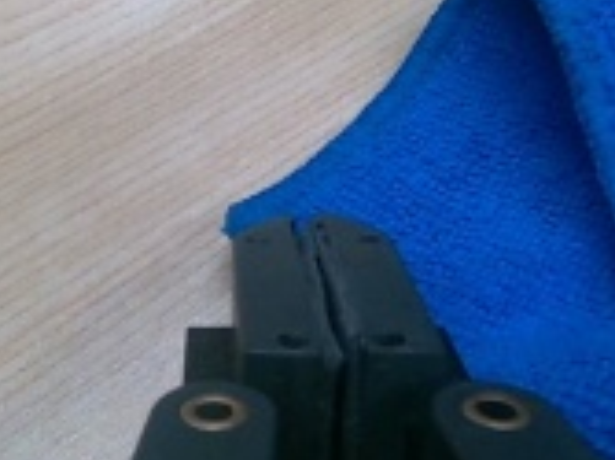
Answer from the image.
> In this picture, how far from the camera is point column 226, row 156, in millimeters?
135 millimeters
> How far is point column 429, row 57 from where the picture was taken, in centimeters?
12.1 centimeters
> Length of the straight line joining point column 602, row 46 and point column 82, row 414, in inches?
3.3 inches
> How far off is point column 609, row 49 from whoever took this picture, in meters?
0.103 meters
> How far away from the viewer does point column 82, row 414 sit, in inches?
4.3 inches
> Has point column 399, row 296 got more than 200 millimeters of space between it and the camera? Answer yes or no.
no
